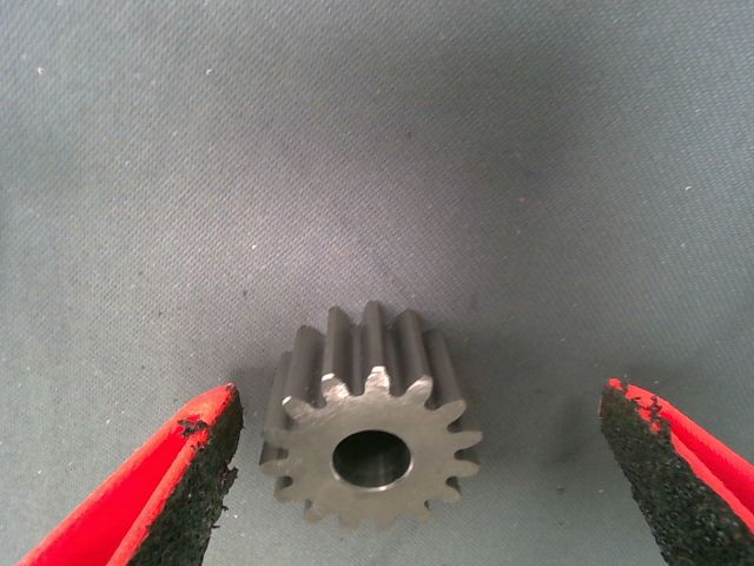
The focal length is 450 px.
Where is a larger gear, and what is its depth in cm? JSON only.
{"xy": [368, 441], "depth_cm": 9.7}
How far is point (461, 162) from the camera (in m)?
0.090
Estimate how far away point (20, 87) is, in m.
0.080
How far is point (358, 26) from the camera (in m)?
0.079
